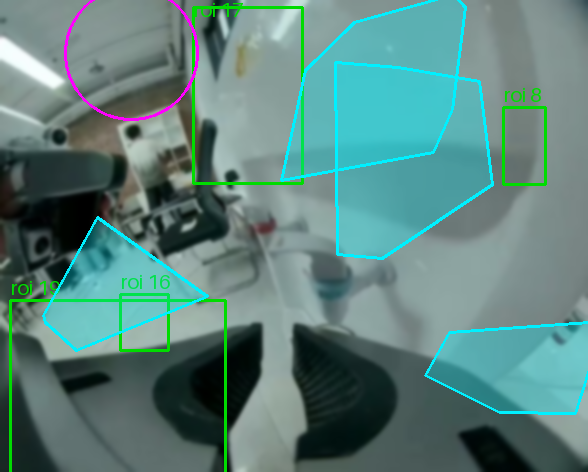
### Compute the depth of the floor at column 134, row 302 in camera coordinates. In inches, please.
41.6 in

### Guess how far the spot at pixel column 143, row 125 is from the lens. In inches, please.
75.3 in

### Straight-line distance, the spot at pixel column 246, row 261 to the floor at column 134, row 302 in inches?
40.4 in

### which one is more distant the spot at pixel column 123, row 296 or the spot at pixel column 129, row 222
The spot at pixel column 129, row 222

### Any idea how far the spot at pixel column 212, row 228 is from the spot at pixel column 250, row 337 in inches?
36.2 in

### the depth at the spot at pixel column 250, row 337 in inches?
3.3 in

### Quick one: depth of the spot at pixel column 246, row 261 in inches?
51.8 in

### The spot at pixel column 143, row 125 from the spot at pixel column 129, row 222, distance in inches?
61.5 in

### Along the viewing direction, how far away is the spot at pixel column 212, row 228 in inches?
35.4 in

